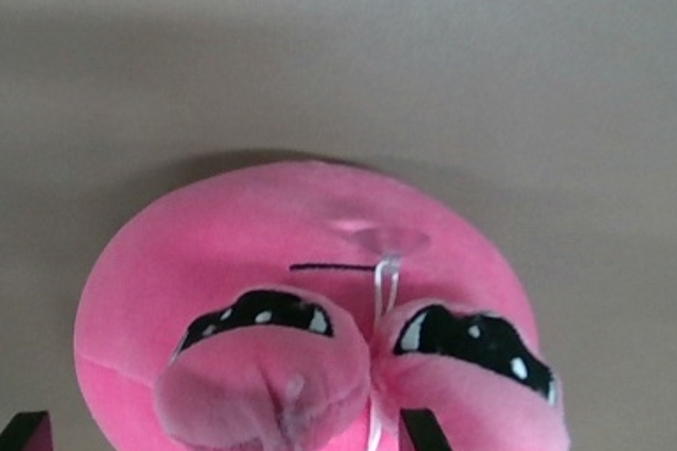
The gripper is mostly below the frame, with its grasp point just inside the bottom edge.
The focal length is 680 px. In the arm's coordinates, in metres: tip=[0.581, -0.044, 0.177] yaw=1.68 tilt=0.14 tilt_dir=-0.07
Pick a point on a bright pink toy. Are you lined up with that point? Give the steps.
Bright pink toy: pixel (284, 303)
Spot straight below the gripper: (232, 375)
Error right in the picture ≈ 0.014 m
Error up in the picture ≈ 0.011 m
Picture right, in the arm's axes = (cos(yaw), sin(yaw)) = (cos(1.68), sin(1.68)) = (-0.109, 0.994)
Picture up, in the arm's axes = (-sin(yaw), cos(yaw)) = (-0.994, -0.109)
Move = error right × picture right + error up × picture up = 0.014 × (-0.109, 0.994) + 0.011 × (-0.994, -0.109) = (-0.012, 0.013) m
Goal = tip + move = (0.581, -0.044) + (-0.012, 0.013) = (0.569, -0.031) m
Distance to move = √((-0.012)² + 0.013²) = 0.018 m
Lined up (within 0.02 m)? 0.018 < 0.02, so yes
